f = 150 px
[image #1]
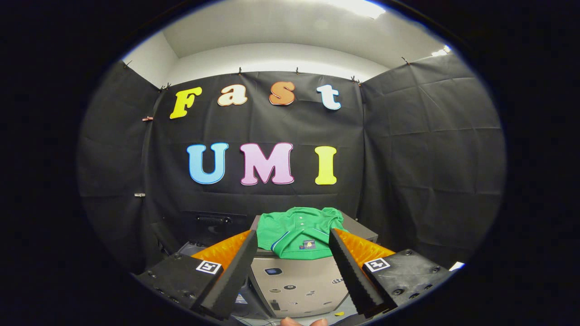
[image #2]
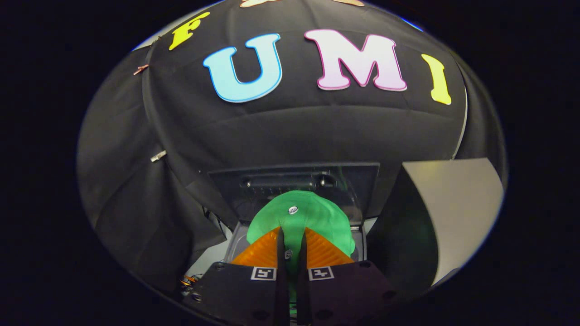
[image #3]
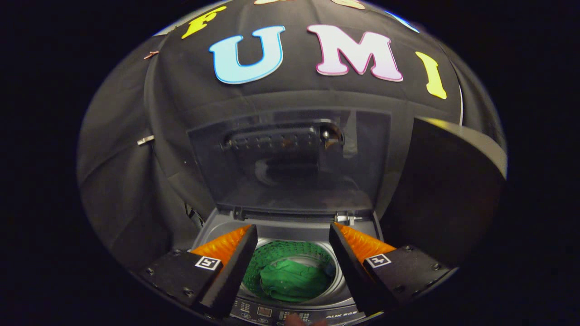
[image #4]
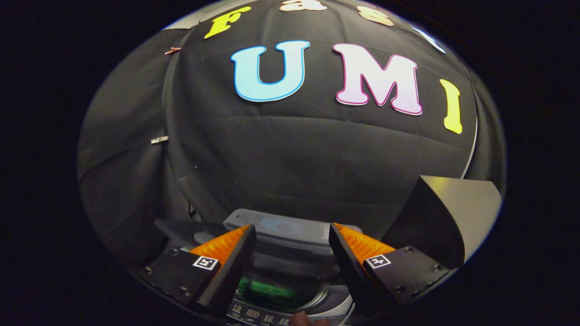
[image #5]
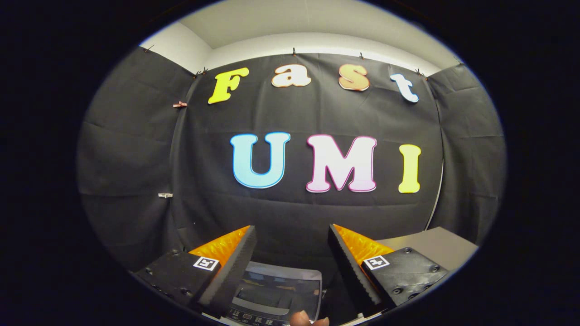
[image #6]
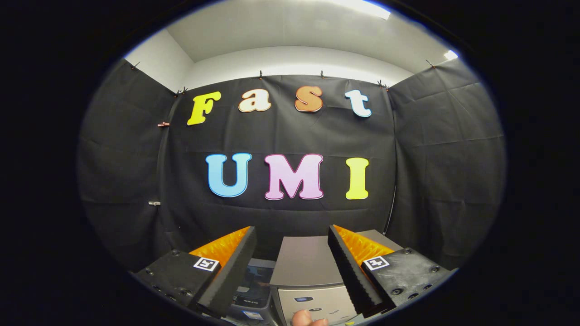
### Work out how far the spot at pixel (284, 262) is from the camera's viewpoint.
About 13.3 inches

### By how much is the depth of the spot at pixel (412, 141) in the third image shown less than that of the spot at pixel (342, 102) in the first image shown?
33.5 inches

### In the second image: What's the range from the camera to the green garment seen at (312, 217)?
About 5.6 inches

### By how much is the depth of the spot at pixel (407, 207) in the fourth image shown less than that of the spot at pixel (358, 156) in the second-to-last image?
19.4 inches

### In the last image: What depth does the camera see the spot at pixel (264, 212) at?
About 33.9 inches

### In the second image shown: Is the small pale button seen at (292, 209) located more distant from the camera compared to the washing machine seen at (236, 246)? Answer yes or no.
No

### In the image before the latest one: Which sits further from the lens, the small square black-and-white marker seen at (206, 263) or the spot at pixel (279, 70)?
The spot at pixel (279, 70)

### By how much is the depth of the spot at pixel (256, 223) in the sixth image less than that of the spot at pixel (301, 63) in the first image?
7.7 inches

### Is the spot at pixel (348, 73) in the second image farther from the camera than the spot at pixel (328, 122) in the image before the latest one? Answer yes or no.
No

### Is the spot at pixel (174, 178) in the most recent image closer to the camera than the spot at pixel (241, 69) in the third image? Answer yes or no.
No

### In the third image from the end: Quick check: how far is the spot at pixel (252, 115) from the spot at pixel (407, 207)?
About 22.5 inches

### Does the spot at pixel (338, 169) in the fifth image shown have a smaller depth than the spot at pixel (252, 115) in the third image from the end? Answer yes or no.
No

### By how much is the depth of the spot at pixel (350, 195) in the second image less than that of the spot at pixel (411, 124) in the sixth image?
17.1 inches

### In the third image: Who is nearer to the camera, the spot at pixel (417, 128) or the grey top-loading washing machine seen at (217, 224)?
The spot at pixel (417, 128)

